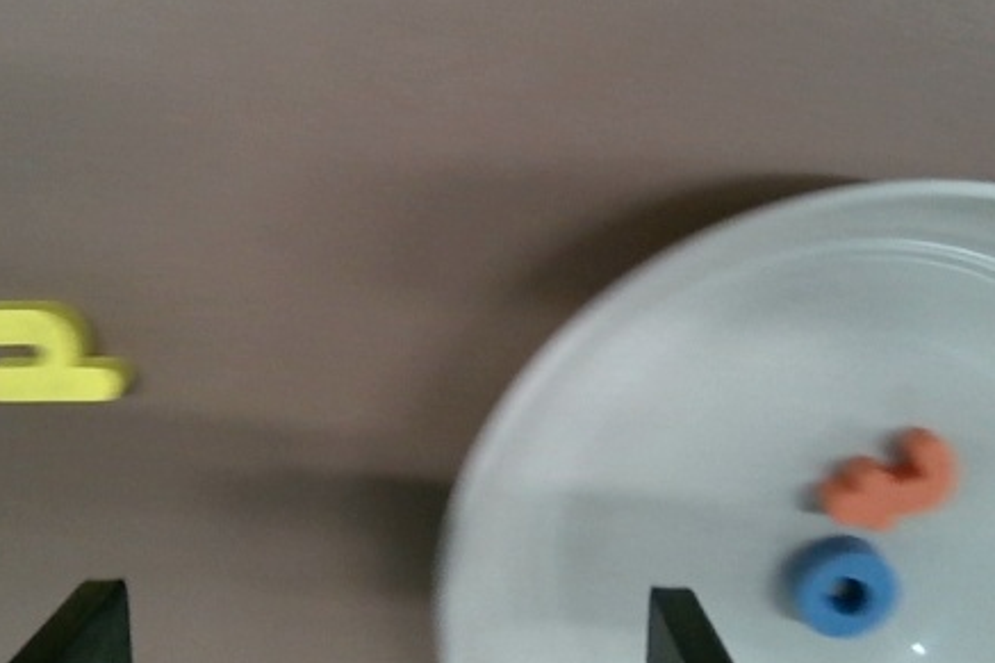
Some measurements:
Ignoring sideways offset, the plate at x=991, y=315 is ahead of the fingertips along the approach axis by 3.9cm.
To center the plate at x=991, y=315 on the tool axis, the gripper moves 13.3cm right and 4.9cm up.
